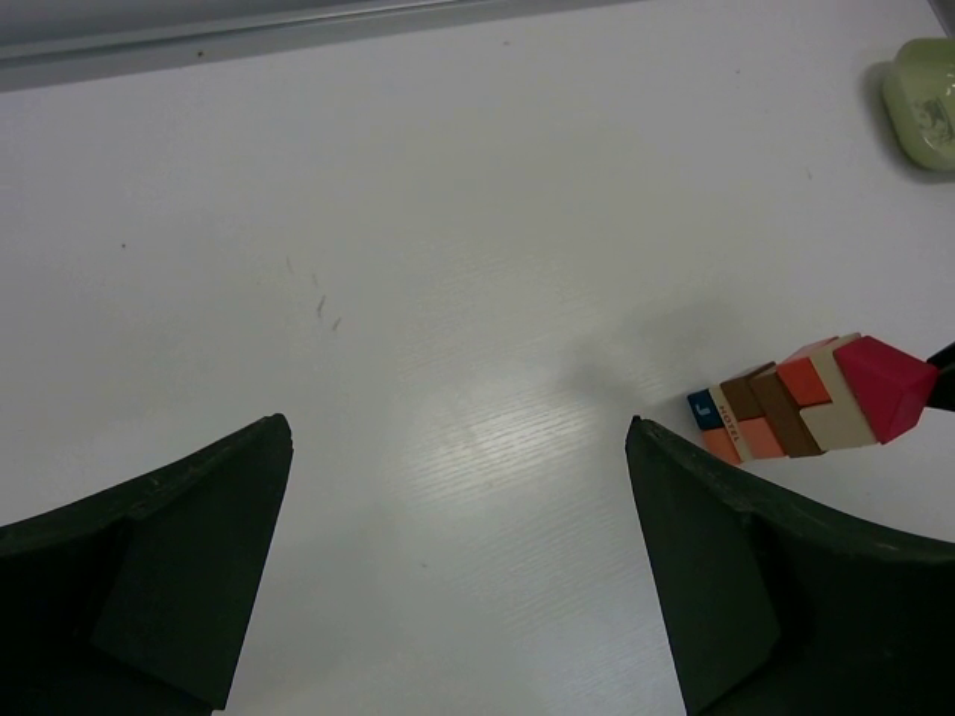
Give the horizontal direction the red block located at (890, 381) has to move in to be centred in the image.
A. left
B. right
A
Hey, how would you shift the red block located at (890, 381) so it ends up where the orange block located at (757, 433) is? Use the camera's left/right, up/down and forward/back.
A. left by 0.9 inches, then down by 1.6 inches, then forward by 4.1 inches
B. left by 0.9 inches, then up by 1.6 inches, then forward by 4.1 inches
C. right by 0.9 inches, then up by 1.6 inches, then forward by 4.1 inches
D. right by 0.9 inches, then down by 1.6 inches, then forward by 4.1 inches
A
